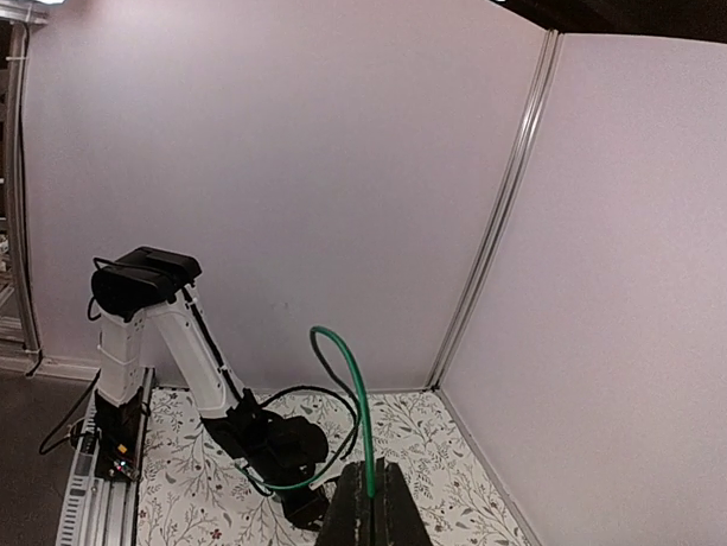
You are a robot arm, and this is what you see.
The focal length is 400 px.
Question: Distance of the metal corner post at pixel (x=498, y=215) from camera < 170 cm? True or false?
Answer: true

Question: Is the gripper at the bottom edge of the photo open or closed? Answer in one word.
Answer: Closed

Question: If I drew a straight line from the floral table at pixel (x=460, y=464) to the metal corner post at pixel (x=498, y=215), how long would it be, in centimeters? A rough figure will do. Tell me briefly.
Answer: Just about 57 cm.

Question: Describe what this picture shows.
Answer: A black and white robot arm reaches down over a patterned surface enclosed by pale panels, while a dark gripper in the foreground is at one part of a looping green cord.

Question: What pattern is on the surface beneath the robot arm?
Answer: It has a floral pattern of leafy sprigs and small flowers on a white background.

